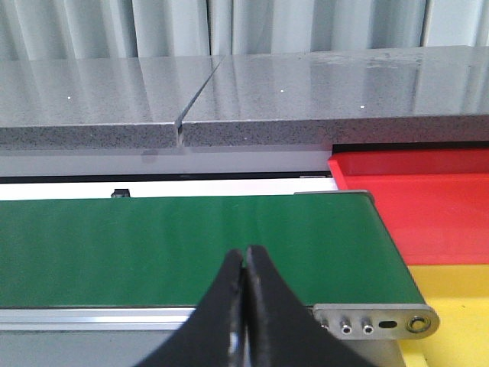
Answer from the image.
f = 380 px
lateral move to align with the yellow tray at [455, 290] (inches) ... 7.3 right
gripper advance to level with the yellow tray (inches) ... 7.2
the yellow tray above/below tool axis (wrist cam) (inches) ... 5.6 down
